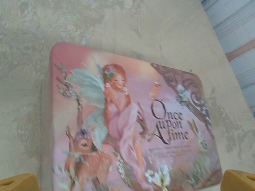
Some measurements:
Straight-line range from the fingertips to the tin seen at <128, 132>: 4.6 inches.
